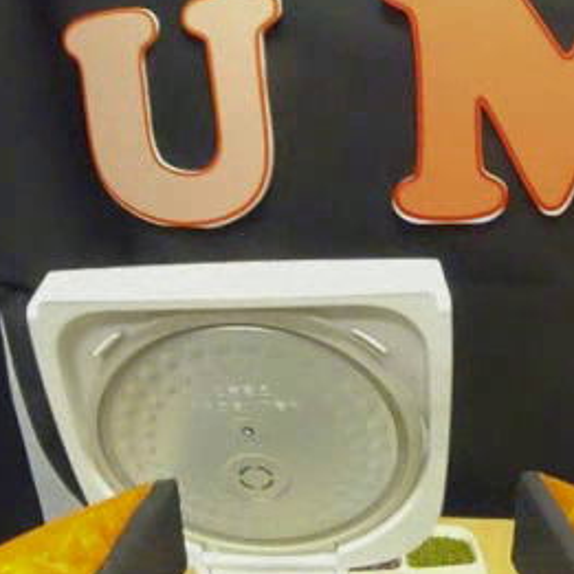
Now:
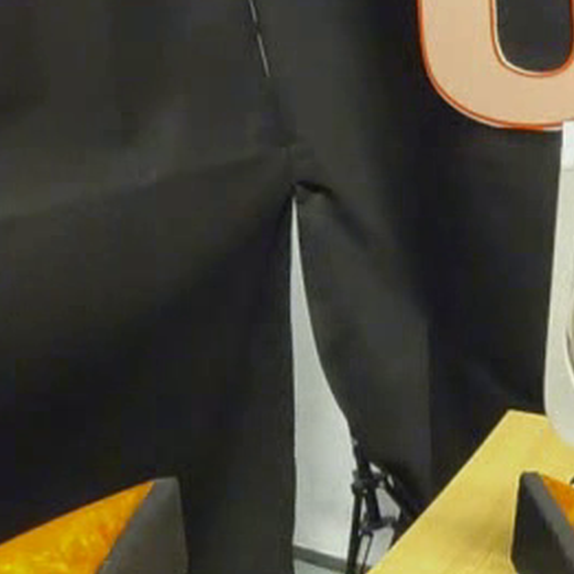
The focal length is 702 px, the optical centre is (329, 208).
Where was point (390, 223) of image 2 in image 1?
hidden
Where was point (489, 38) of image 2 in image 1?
[146, 138]
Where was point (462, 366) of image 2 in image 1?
hidden
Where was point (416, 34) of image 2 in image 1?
[86, 135]
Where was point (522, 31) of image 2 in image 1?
[174, 130]
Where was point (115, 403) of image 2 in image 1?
out of view
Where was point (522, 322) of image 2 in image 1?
hidden
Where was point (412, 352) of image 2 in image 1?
hidden
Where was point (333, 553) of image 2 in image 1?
out of view
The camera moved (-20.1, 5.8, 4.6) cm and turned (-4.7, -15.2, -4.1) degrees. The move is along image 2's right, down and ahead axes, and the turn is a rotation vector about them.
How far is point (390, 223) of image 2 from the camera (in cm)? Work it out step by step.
Match in image 1: hidden, so can't triangulate
Estimated depth ≈ 107.1 cm
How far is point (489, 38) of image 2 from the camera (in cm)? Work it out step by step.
Match in image 1: (146, 138)
Lens distortion: too large to triangulate
Estimated depth ≈ 87.3 cm
